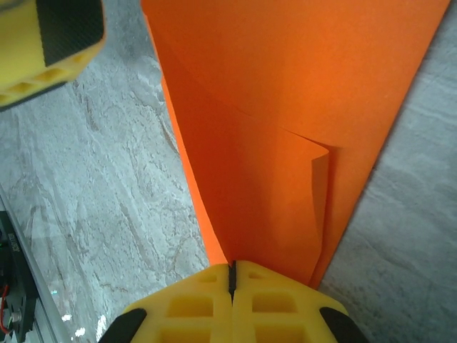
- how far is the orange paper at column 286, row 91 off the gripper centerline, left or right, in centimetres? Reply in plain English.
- Measured sideways from the fingers, the position of the orange paper at column 286, row 91 is 1.7 centimetres right.
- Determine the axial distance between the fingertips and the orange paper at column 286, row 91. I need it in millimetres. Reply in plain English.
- Along where the gripper points, the separation between its tips and the orange paper at column 286, row 91 is 18 millimetres.
